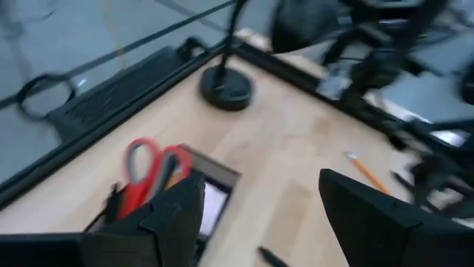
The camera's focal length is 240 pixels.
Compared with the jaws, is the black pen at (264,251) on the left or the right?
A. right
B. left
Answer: A.
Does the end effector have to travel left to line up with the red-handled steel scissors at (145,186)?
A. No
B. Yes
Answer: B.
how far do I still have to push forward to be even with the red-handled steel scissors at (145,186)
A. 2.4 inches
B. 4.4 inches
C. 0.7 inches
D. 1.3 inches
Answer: B.
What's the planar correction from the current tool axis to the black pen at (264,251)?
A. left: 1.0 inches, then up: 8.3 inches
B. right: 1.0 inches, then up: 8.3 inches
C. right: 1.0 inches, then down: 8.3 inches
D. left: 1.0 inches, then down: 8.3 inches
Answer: C.
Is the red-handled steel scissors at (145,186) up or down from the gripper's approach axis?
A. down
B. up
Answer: A.
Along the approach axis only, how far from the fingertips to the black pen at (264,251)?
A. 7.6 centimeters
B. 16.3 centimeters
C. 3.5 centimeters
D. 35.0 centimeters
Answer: B.
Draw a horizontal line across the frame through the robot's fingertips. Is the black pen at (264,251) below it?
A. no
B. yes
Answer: B.
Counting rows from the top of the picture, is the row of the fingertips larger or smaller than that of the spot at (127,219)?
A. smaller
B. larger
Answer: A.
